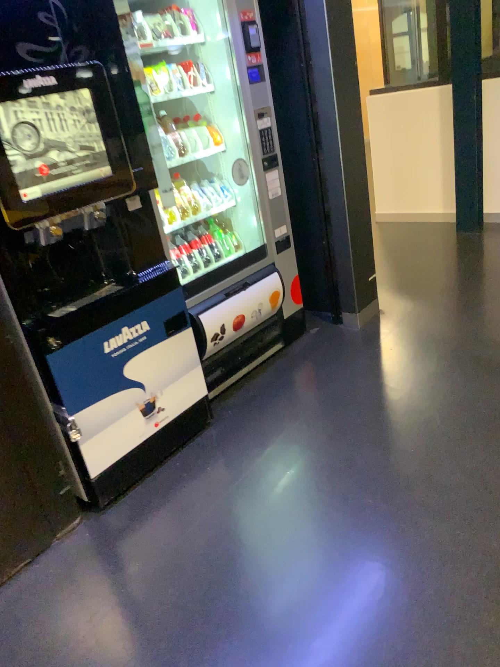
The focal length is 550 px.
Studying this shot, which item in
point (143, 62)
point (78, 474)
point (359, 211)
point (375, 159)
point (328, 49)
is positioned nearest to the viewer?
point (78, 474)

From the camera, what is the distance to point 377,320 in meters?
3.17

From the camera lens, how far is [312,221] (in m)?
3.17

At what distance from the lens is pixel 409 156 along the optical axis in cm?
464

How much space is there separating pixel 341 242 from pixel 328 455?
127cm

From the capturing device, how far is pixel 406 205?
16.0 ft

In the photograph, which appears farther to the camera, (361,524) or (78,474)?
(78,474)

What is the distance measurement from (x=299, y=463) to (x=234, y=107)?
1.71m

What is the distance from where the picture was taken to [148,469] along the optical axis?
2246mm

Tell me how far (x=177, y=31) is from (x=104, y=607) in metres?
2.34

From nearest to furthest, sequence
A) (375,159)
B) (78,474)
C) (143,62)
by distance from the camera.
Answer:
(78,474)
(143,62)
(375,159)

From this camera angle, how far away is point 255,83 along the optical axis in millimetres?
2641

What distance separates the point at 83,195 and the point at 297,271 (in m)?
1.53

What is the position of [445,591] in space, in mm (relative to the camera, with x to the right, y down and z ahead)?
(549, 740, 1539)

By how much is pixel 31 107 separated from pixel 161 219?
85 cm

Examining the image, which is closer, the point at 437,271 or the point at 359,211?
the point at 359,211

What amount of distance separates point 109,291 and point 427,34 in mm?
3497

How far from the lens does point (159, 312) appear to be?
7.16ft

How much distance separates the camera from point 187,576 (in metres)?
1.75

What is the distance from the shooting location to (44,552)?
1942 millimetres

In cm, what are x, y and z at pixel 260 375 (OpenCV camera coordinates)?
(6, 26, 288)

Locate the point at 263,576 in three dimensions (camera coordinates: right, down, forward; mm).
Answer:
(44, 768, 1697)

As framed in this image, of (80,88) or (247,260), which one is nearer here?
(80,88)
